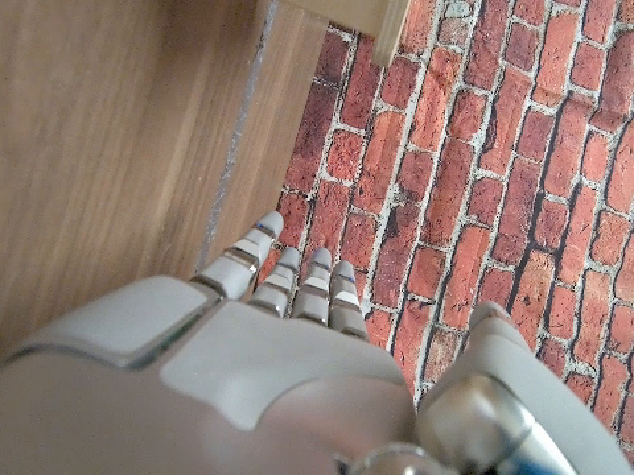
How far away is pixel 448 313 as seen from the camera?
0.526m

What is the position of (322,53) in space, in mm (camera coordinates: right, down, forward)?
(15, -304, 542)

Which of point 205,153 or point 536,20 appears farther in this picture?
point 536,20

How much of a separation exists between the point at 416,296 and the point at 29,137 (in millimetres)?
524

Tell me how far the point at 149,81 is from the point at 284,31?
0.222 metres

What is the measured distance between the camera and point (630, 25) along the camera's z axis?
51.5 cm

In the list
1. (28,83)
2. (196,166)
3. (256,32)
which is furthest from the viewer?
(256,32)

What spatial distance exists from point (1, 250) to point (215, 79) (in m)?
0.152

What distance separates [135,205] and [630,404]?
33.33 inches

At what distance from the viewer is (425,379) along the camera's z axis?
529 millimetres

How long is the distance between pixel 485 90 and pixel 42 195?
2.056 ft

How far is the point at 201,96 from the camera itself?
0.203m

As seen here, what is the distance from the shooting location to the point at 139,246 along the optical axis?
0.183 m

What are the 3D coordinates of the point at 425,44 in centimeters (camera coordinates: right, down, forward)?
(20.3, -32.8, 53.4)

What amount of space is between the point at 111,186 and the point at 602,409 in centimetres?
80.6

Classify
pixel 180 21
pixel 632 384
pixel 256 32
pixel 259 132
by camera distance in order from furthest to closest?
pixel 632 384, pixel 259 132, pixel 256 32, pixel 180 21

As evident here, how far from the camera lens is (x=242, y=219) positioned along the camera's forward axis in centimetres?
35.8

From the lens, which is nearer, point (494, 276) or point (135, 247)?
point (135, 247)

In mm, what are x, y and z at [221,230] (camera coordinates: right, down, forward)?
(-91, -6, 302)

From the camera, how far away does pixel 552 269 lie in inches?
20.12

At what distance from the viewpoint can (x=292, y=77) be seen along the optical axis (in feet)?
1.327

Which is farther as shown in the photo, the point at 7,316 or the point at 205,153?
the point at 205,153

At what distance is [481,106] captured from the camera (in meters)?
0.526
